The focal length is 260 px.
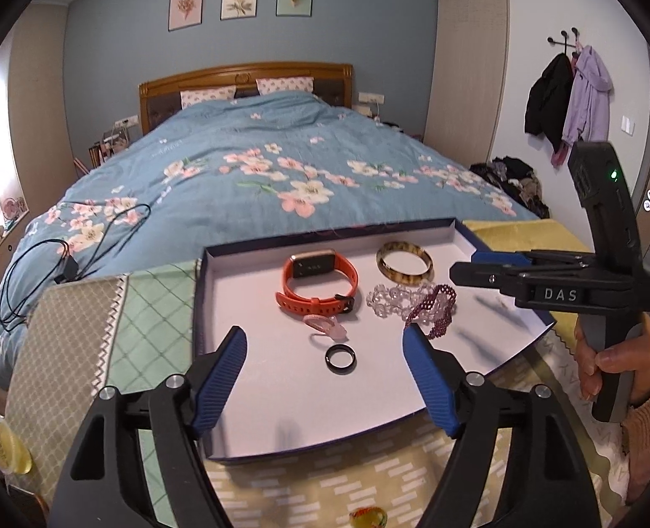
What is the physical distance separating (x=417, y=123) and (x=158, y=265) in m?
2.668

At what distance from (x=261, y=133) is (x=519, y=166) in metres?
1.565

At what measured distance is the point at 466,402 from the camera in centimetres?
6.5

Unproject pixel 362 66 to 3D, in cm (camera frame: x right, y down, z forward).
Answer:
(33.5, -173.3, 177.0)

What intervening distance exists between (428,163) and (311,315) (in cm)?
90.3

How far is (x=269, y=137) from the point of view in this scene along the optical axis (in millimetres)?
884

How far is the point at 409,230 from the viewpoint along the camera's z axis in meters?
0.288

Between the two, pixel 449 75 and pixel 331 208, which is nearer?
pixel 331 208

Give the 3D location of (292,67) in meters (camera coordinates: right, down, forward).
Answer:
(-0.257, -1.561, 1.615)

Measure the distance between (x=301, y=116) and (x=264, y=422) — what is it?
1.619 meters

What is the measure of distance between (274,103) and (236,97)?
0.383 metres

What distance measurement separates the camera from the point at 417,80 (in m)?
1.933

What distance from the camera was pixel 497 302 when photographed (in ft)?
0.755

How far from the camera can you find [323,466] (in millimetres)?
121

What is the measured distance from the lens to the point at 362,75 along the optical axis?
1834mm

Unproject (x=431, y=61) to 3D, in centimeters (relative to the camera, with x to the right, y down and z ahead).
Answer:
(104.1, -197.8, 179.2)

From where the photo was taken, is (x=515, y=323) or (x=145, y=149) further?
(x=145, y=149)

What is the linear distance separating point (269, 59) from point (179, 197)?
6.177ft

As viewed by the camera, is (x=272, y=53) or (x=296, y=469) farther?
(x=272, y=53)

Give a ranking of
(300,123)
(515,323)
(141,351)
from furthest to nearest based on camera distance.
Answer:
(300,123) > (515,323) > (141,351)

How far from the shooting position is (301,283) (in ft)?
0.784

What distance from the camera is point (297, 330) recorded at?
0.654 feet

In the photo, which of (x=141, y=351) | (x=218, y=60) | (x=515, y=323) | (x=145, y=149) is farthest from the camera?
(x=218, y=60)
